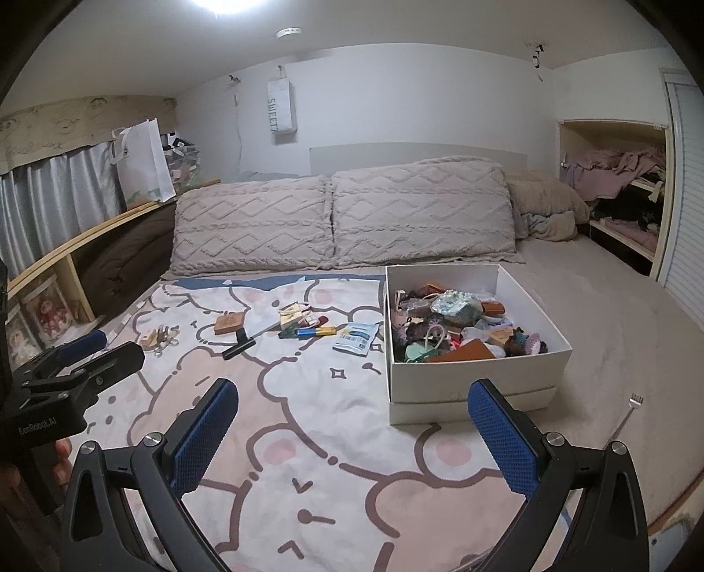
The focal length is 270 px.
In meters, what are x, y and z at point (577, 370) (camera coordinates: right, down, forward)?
(0.428, 0.128, 0.379)

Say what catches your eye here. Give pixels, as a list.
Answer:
- white box (472, 375)

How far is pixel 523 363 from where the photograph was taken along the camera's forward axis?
0.291 meters

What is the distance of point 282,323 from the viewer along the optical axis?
0.572 m

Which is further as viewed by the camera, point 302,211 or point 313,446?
point 302,211

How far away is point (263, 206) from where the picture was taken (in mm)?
913

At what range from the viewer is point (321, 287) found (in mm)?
678

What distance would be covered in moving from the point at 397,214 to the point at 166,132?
57.71 inches

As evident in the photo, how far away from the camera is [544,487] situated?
4.5 centimetres

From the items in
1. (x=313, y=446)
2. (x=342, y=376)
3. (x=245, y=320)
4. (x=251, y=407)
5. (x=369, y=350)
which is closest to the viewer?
(x=313, y=446)

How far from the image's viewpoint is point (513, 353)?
34.0 centimetres

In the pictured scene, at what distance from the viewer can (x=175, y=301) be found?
0.703m

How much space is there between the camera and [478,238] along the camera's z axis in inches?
33.38

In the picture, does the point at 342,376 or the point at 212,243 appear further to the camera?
the point at 212,243

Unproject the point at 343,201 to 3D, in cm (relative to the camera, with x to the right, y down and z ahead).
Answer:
(-4.0, -37.1, 94.4)

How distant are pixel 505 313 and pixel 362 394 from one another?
0.342 meters

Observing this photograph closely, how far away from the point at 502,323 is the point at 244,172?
4.754 feet

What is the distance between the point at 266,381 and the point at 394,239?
0.628 m
